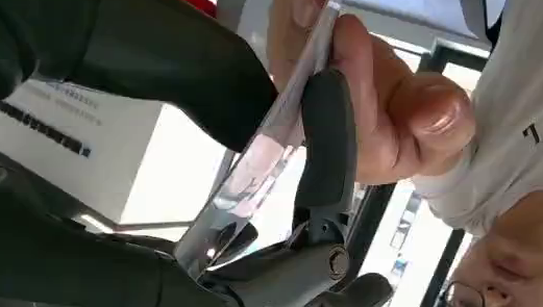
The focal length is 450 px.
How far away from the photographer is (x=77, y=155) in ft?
11.047

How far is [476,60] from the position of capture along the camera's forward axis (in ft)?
10.102

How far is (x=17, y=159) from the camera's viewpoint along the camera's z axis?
3635mm

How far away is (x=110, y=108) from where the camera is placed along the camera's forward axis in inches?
129.05

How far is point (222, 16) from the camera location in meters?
1.206

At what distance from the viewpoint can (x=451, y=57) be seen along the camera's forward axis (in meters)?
3.135

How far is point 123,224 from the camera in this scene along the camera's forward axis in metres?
3.175

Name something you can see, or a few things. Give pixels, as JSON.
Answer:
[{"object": "card", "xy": [264, 144]}]

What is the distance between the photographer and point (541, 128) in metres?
0.666

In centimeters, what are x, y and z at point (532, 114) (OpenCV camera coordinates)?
(40.8, -6.1, 67.6)
